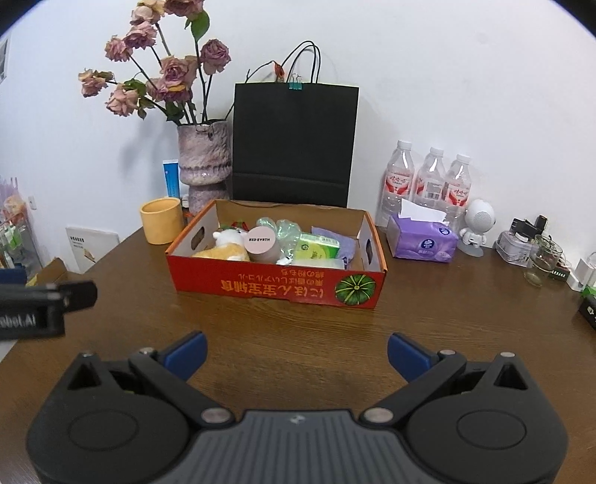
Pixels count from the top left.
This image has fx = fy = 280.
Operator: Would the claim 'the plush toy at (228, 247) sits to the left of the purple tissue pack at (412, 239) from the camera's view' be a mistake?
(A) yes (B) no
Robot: B
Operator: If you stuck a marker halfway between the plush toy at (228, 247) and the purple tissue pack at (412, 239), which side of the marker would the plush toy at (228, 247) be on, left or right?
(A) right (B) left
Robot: B
